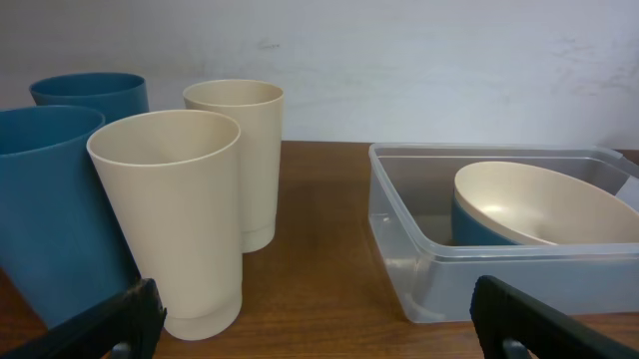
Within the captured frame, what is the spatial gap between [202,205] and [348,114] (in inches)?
18.18

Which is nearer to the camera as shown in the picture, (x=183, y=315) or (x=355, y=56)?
(x=183, y=315)

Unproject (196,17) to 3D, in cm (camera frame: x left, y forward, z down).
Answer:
(19.8, 51.5, -26.1)

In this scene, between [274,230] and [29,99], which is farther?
[29,99]

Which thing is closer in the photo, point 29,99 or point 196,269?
point 196,269

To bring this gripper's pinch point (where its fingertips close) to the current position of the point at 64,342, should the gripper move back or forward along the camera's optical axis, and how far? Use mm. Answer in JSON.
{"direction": "back", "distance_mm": 35}

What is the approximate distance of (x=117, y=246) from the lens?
247 millimetres

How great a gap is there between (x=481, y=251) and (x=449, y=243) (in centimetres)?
15.1

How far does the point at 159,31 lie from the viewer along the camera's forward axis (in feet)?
1.707

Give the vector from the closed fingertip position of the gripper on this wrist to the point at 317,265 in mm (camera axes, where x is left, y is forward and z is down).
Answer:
(2, 247, 57)

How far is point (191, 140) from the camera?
250 mm

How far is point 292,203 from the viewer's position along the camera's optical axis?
17.32 inches

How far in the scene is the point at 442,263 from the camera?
23.3 cm

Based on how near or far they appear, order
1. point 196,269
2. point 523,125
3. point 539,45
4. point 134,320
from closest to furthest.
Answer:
1. point 134,320
2. point 196,269
3. point 539,45
4. point 523,125

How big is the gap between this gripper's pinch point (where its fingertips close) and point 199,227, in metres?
0.129

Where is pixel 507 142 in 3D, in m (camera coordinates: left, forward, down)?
(-0.390, 0.669, -0.079)

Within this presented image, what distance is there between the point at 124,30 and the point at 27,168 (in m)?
0.438

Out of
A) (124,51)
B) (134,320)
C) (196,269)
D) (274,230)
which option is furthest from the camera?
(124,51)

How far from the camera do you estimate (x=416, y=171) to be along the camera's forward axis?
0.398 metres

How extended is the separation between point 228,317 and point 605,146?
83.4cm

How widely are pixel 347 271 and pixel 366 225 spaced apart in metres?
0.085

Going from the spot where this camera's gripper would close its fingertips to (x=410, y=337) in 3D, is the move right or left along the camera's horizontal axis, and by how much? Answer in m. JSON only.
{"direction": "right", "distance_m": 0.078}

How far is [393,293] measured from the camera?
31.4 cm

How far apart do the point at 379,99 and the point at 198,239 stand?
481 millimetres

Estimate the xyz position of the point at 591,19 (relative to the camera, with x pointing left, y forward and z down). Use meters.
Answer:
(-0.475, 0.561, -0.282)

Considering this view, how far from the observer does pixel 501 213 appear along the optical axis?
1.300ft

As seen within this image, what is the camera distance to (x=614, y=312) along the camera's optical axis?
30.3cm
